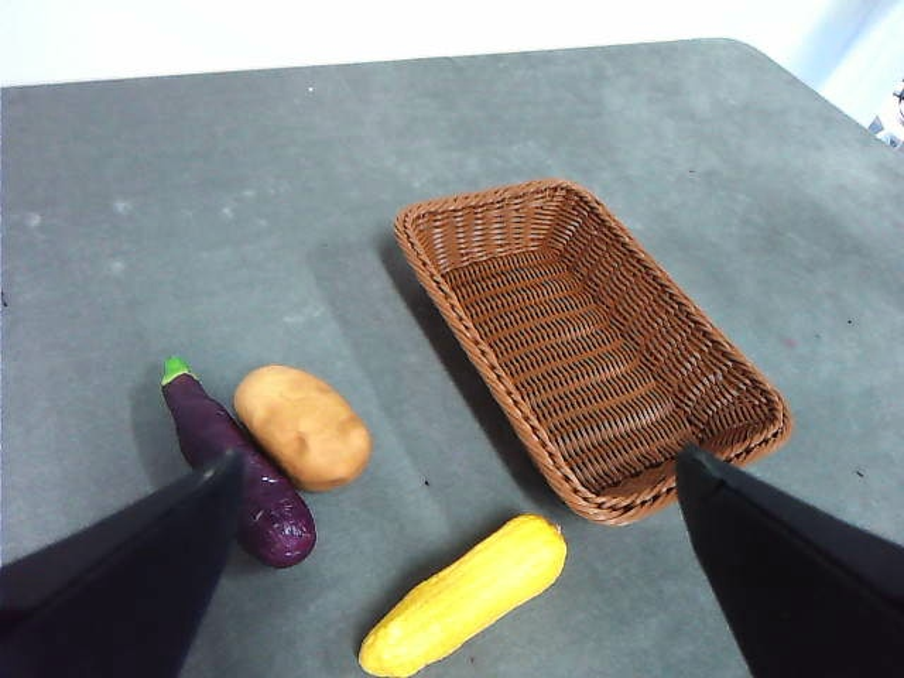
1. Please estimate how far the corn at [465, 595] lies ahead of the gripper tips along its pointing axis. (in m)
about 0.164 m
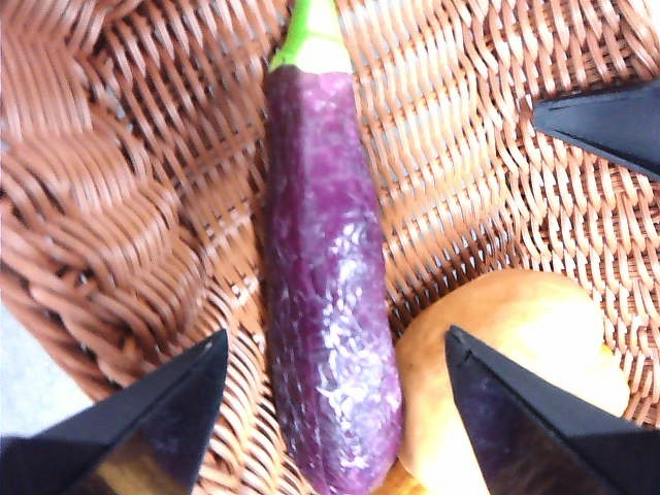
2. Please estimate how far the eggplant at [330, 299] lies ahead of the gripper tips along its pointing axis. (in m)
about 0.035 m
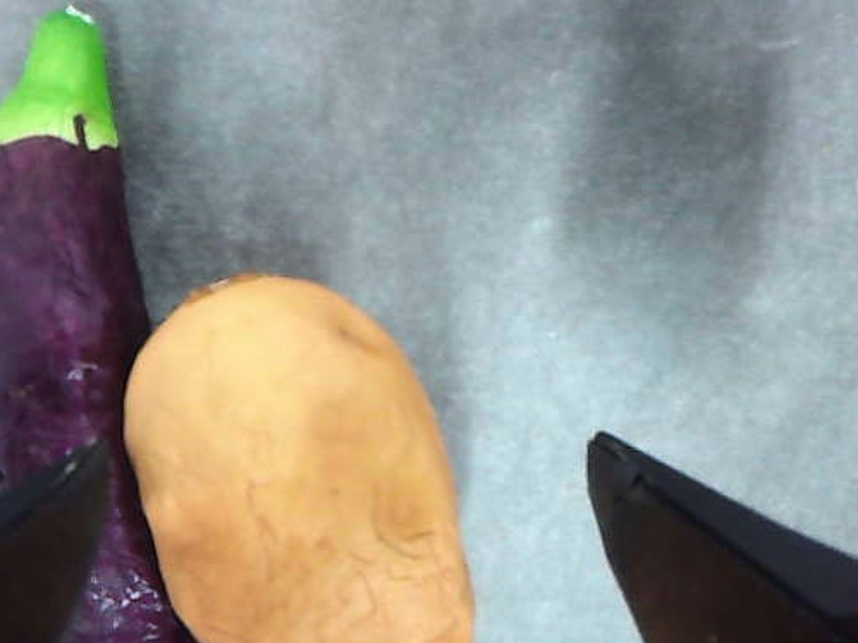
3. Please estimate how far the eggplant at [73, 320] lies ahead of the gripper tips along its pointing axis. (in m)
about 0.029 m
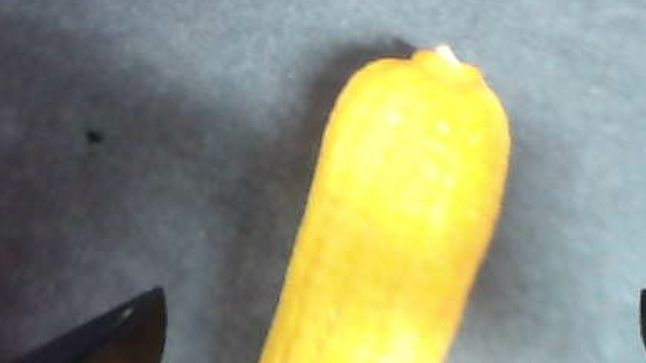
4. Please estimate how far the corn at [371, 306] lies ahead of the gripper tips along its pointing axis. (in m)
about 0.008 m
